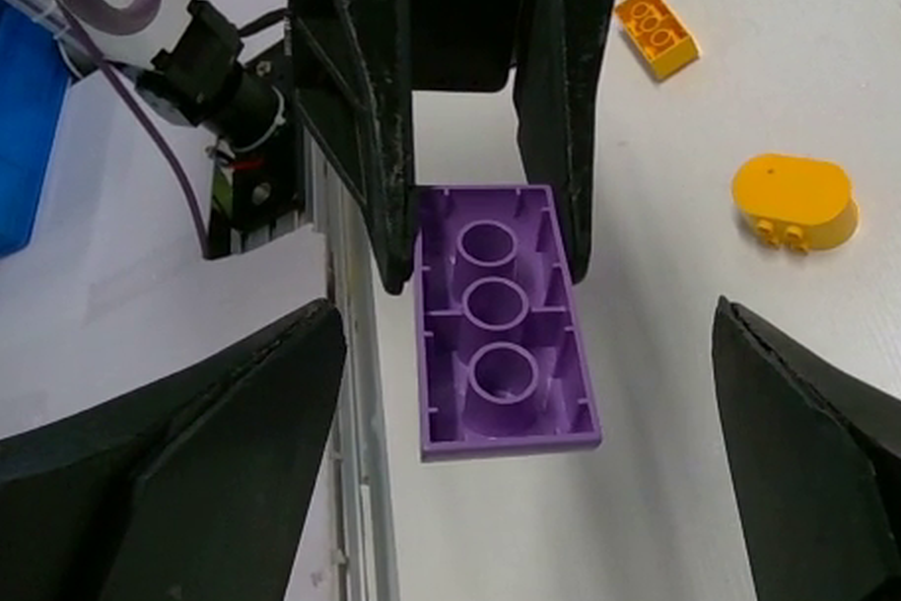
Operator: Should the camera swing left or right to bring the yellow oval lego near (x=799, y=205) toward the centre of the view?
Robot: right
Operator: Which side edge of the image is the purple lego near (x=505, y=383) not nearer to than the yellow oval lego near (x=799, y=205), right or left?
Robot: right
